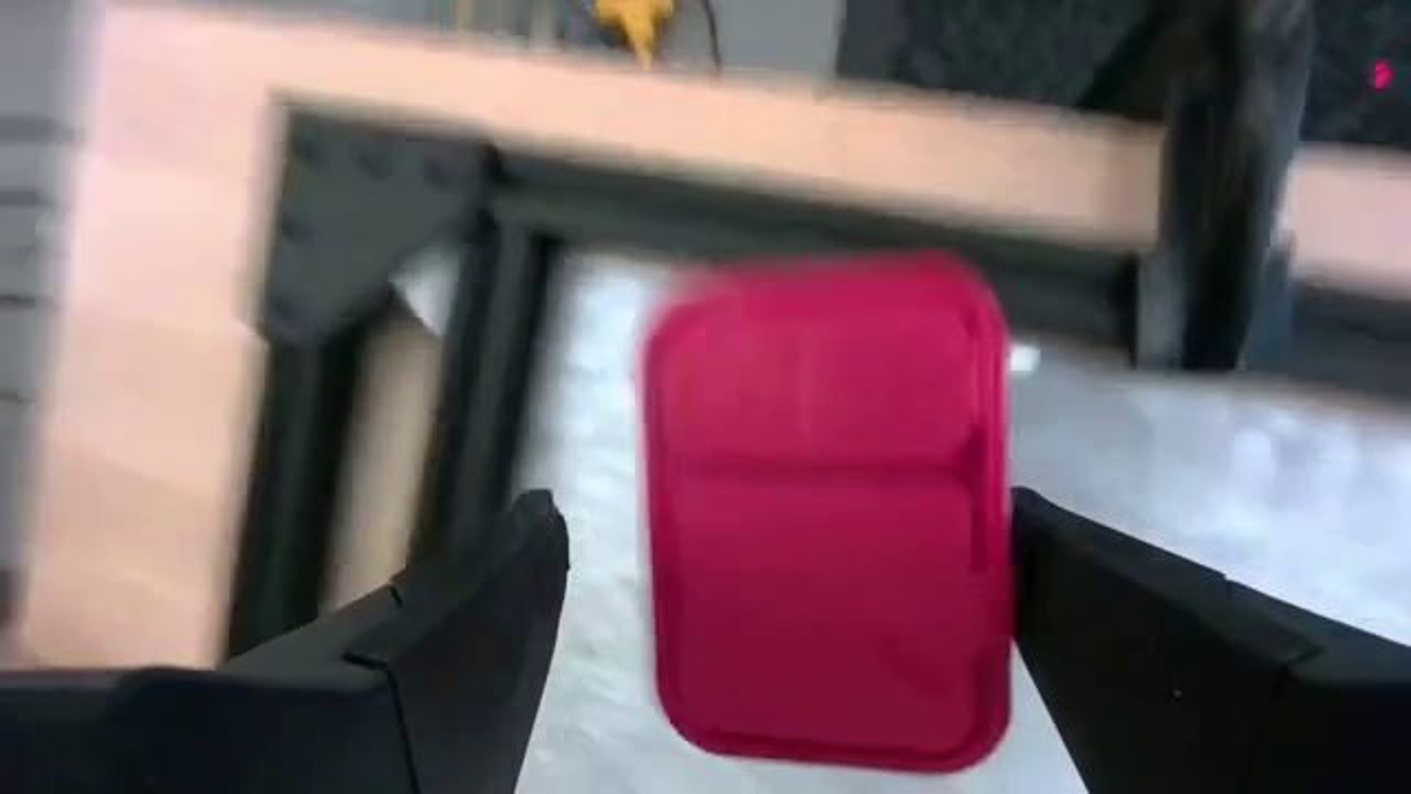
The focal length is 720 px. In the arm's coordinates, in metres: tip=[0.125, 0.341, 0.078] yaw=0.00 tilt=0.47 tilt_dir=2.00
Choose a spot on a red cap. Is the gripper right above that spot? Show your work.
Red cap: pixel (832, 508)
Where the gripper would land: (777, 529)
Error right in the image ~ 0.009 m
Error up in the image ~ 0.004 m
Image right, in the arm's axes = (cos(yaw), sin(yaw)) = (cos(0.00), sin(0.00)) = (1.000, 0.000)
Image up, in the arm's axes = (-sin(yaw), cos(yaw)) = (0.000, 1.000)
Move = error right * image right + error up * image up = 0.009 * (1.000, 0.000) + 0.004 * (0.000, 1.000) = (0.009, 0.004) m
New position = tip + move = (0.125, 0.341) + (0.009, 0.004) = (0.134, 0.345) m
Distance to move = sqrt(0.009**2 + 0.004**2) = 0.010 m
Lined up (within 0.02 m)? 0.010 < 0.02, so yes
